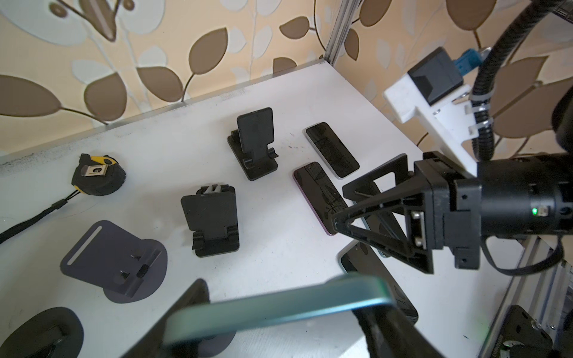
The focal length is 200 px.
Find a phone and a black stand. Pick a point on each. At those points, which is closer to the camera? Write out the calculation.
Phone: at (343, 164), depth ≈ 46.3 cm
Black stand: at (249, 140), depth ≈ 36.6 cm
Comparison: 36.6 < 46.3
Closer to the camera: black stand
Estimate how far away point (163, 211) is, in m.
0.350
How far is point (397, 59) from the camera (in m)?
0.571
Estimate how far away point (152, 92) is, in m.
0.442
